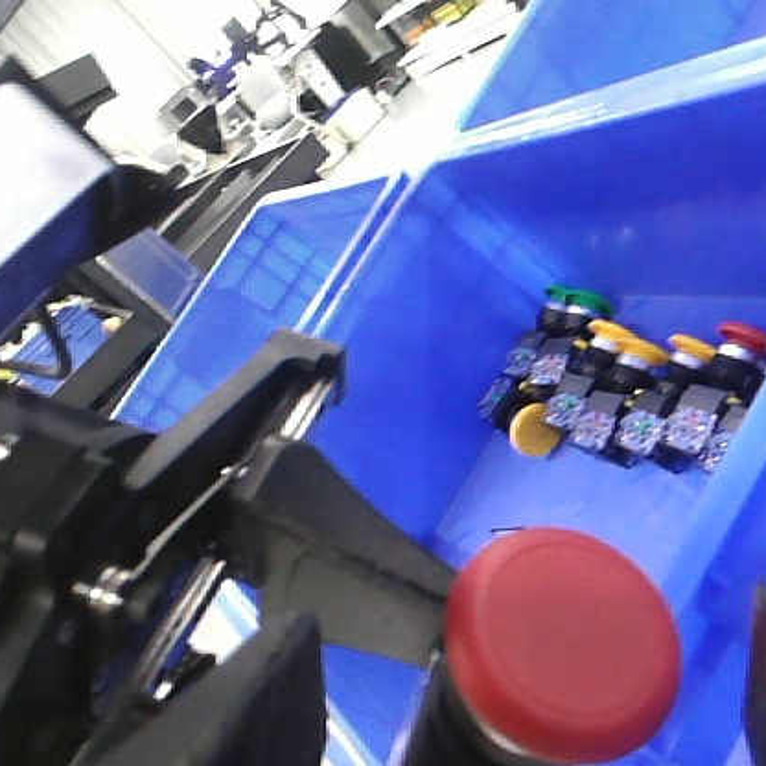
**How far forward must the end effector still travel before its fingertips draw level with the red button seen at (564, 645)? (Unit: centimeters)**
Looks like 2.6 cm.

